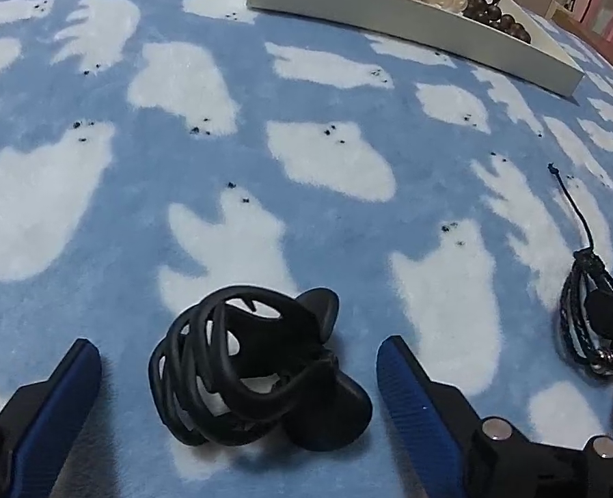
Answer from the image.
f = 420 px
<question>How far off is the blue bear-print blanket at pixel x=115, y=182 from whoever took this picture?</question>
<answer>14.5 cm</answer>
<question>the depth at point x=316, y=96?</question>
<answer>21.0 cm</answer>
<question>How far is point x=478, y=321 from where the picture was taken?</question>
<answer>15.7 cm</answer>
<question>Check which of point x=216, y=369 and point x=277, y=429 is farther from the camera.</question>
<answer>point x=277, y=429</answer>
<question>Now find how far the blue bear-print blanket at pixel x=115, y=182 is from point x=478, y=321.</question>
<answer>15.1 cm</answer>
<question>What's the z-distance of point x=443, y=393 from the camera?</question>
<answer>9.2 cm</answer>
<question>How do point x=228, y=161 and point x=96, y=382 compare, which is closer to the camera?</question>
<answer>point x=96, y=382</answer>
